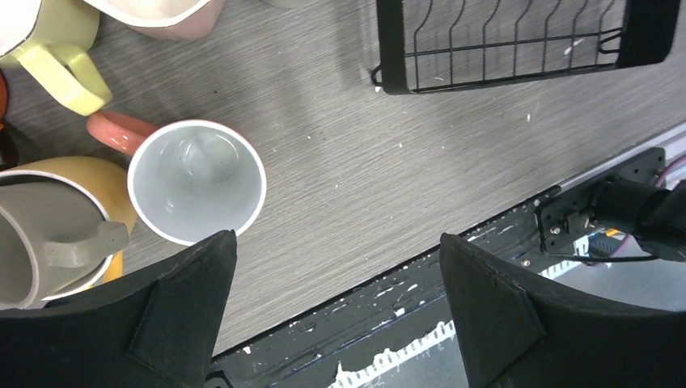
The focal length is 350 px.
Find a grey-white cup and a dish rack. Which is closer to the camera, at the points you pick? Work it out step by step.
Grey-white cup: pixel (58, 236), depth ≈ 18.0 cm
Dish rack: pixel (458, 44), depth ≈ 34.5 cm
Comparison: 18.0 < 34.5
Closer to the camera: grey-white cup
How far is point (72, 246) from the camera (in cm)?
17.2
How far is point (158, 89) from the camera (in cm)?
28.5
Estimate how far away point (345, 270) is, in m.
0.381
